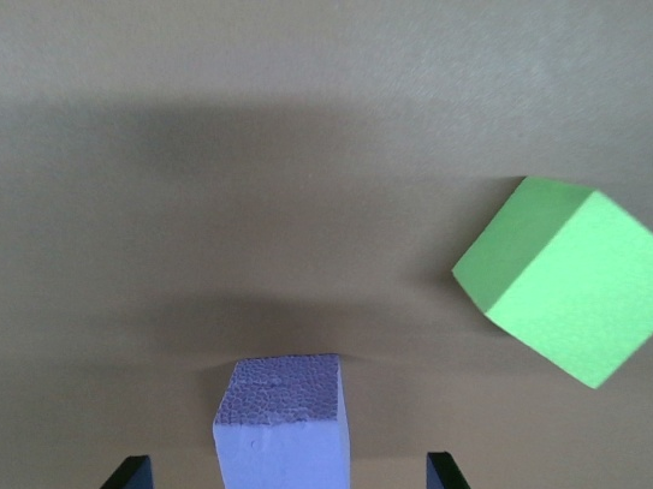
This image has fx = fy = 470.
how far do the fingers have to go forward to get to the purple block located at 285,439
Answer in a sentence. Moving straight along its axis, the tool tip reaches the level of the purple block located at 285,439 after 0.043m.
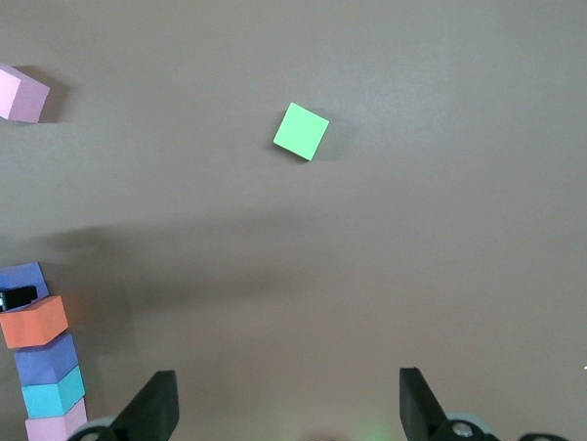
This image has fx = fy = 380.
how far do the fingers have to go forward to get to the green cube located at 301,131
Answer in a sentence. Moving straight along its axis, the tool tip reaches the level of the green cube located at 301,131 after 0.393m.
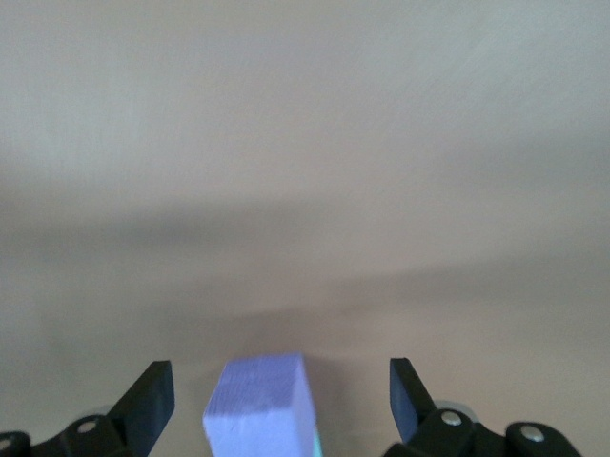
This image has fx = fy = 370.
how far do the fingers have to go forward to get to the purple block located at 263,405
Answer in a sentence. Moving straight along its axis, the tool tip reaches the level of the purple block located at 263,405 after 0.049m.
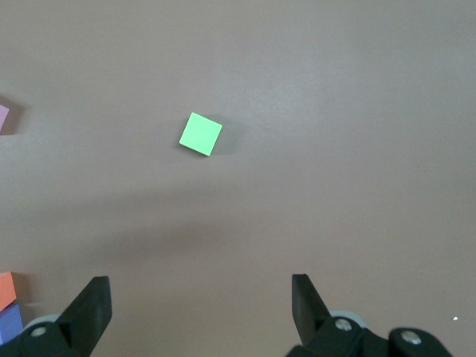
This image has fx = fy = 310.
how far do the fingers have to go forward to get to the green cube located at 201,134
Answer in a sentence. Moving straight along its axis, the tool tip reaches the level of the green cube located at 201,134 after 0.407m.
